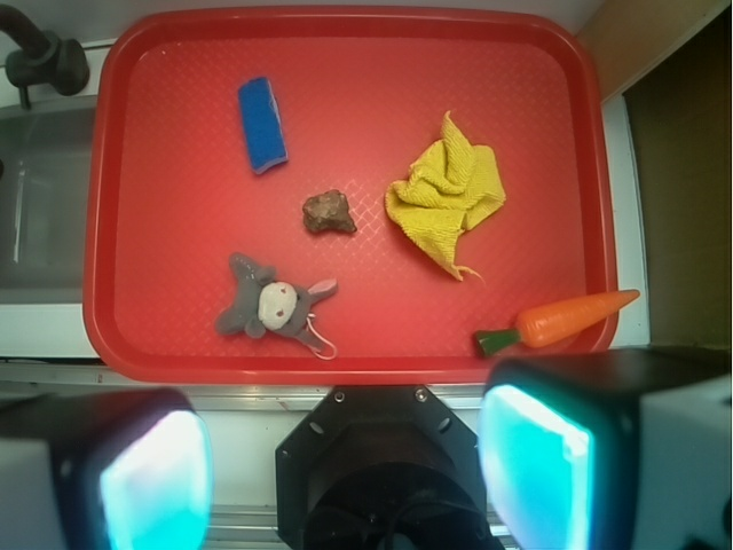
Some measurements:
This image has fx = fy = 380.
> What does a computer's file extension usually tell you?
The type of file
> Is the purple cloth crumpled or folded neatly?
The cloth is actually yellow, and it is crumpled.
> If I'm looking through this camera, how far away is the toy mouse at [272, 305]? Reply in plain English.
11.0 in from the camera.
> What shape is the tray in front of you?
A rectangle with rounded corners
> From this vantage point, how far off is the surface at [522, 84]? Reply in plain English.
The surface at [522, 84] sits about 12.8 in away.
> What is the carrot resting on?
The carrot is resting on the red tray, with its tip over the rim.
